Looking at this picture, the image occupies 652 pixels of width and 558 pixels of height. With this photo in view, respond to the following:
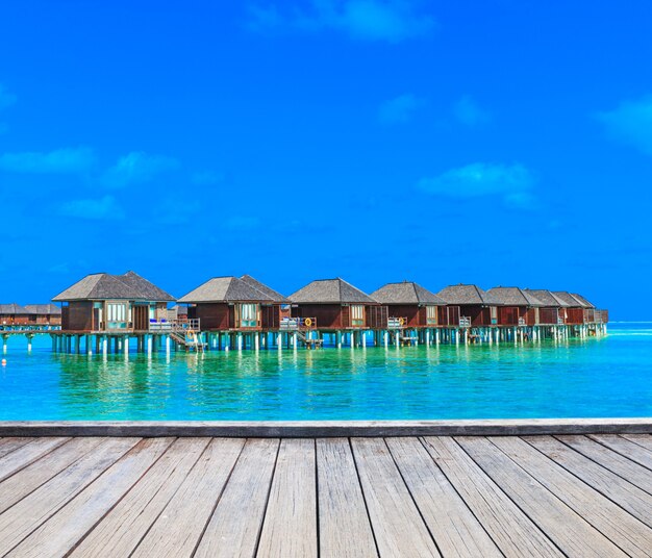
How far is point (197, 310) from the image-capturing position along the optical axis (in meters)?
52.0

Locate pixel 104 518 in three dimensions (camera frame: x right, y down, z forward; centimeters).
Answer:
(-100, 109, 301)

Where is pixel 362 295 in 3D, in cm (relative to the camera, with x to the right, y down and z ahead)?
(319, 139, 5734)

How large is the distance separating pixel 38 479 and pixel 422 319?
6053 cm

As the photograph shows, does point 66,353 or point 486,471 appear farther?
point 66,353

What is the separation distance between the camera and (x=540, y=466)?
3.88 metres

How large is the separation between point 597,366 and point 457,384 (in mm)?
15499

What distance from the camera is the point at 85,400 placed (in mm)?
24359

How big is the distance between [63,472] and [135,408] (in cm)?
1905

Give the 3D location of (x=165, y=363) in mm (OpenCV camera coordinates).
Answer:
(-9924, 5235, 40938)

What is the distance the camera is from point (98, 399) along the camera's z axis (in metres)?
24.5

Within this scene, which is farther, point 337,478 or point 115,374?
point 115,374

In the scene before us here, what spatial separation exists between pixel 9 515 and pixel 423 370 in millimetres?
33912

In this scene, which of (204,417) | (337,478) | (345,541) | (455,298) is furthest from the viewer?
(455,298)

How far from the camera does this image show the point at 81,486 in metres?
3.53

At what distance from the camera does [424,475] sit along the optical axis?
12.1 feet

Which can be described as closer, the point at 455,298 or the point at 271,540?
the point at 271,540

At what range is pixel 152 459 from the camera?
409 cm

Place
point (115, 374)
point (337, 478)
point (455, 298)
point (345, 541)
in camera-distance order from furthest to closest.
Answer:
point (455, 298) → point (115, 374) → point (337, 478) → point (345, 541)

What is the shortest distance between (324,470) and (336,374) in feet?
98.0

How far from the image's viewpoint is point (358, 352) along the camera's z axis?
52625mm

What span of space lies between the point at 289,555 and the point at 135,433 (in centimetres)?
247

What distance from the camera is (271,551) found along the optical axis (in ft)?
8.64
